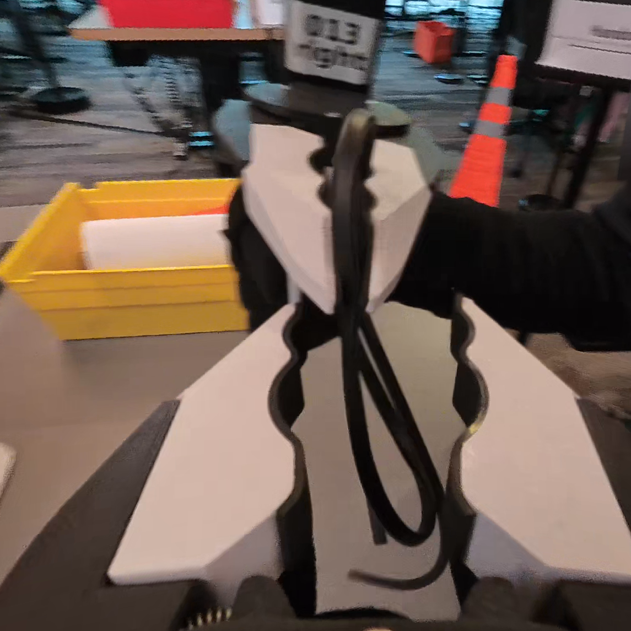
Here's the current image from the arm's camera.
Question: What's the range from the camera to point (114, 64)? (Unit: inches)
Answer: about 70.9 inches

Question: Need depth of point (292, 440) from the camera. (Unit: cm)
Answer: about 8.2 centimeters

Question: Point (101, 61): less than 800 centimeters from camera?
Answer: yes

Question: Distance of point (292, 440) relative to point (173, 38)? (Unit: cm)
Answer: about 184.4 centimeters

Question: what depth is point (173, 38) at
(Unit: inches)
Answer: about 63.9 inches

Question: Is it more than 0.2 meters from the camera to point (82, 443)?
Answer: yes

